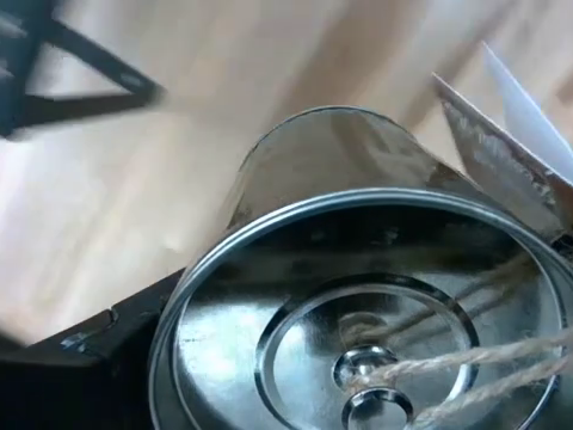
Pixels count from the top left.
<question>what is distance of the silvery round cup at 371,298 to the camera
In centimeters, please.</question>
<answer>7.5 cm</answer>
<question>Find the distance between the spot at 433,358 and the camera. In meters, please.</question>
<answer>0.074 m</answer>
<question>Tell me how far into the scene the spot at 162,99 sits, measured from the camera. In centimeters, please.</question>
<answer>26.8 cm</answer>
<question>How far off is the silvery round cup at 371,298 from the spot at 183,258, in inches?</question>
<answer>10.2 in</answer>
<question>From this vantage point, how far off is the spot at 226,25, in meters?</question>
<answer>0.246 m</answer>
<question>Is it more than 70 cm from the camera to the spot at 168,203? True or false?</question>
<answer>False</answer>
